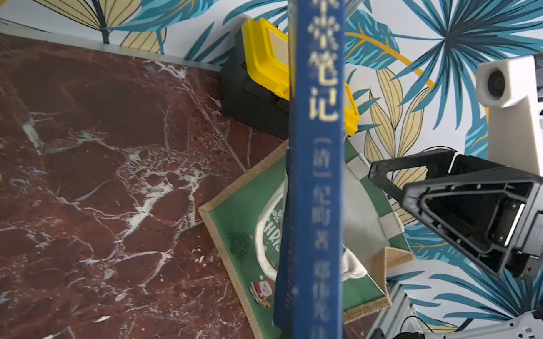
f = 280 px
1. Which is at less depth: the navy book seen at (316, 163) or the surface at (46, 259)?
[A] the surface at (46, 259) [B] the navy book seen at (316, 163)
B
2. Distance from the surface at (394, 20) to the navy book seen at (316, 163)?
[A] 85.3 centimetres [B] 50.6 centimetres [C] 17.8 centimetres [D] 30.0 centimetres
A
3. how far away is the surface at (120, 135) from the camera in this shot
[A] 49.9 centimetres [B] 35.5 centimetres [C] 25.2 centimetres [D] 18.0 centimetres
A
4. The yellow-and-black toolbox seen at (260, 63) and the surface at (186, 260): which one is nearer to the camera?
[A] the surface at (186, 260) [B] the yellow-and-black toolbox seen at (260, 63)
A
